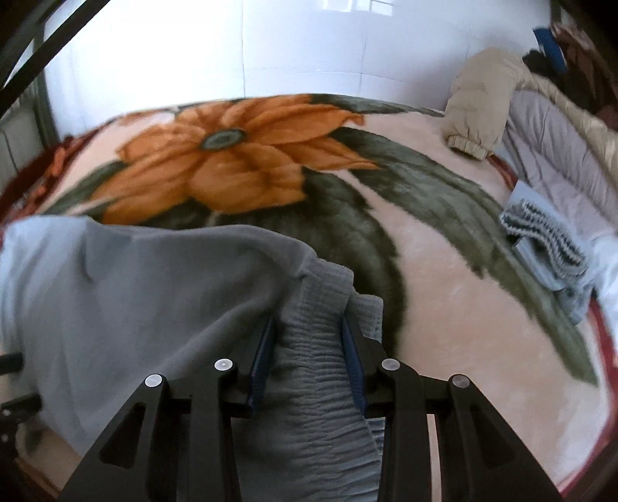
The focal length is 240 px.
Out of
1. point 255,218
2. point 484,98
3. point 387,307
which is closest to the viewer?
point 387,307

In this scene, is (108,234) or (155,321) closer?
(155,321)

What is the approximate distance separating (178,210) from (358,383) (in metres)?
0.205

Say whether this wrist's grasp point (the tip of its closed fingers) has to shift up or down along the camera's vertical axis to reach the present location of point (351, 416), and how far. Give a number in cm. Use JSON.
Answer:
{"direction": "down", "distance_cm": 3.0}

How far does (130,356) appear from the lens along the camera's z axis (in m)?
0.099

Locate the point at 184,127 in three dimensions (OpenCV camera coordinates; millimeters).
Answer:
(-249, -262, 371)

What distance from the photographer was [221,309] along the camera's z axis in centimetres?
11.7

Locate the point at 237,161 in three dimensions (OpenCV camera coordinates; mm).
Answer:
(-99, -134, 297)

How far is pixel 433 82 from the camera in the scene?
1.632ft

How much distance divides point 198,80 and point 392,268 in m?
0.716

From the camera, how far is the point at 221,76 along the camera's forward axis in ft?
1.584

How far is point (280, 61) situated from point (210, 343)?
2.228 ft

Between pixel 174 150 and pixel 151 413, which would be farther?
pixel 174 150

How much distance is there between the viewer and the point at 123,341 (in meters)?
0.103

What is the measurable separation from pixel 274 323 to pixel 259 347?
21 millimetres

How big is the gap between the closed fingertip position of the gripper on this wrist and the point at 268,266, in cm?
4.0

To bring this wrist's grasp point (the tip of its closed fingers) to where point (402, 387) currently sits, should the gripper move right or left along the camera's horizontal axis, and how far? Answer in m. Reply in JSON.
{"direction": "right", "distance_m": 0.028}

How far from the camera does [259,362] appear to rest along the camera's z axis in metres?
0.081

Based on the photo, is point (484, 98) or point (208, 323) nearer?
point (208, 323)

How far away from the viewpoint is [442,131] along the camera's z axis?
0.368 meters

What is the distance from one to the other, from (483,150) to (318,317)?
1.373 ft

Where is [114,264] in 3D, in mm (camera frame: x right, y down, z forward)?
(-141, 4, 129)

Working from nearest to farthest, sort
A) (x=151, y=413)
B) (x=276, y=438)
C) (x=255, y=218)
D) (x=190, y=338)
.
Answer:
(x=151, y=413), (x=276, y=438), (x=190, y=338), (x=255, y=218)

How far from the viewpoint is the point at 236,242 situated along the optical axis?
128 mm

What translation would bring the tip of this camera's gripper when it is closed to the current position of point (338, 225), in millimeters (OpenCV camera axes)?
(21, -63, 54)

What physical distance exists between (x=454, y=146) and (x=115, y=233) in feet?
1.621

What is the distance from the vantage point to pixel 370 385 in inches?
2.76
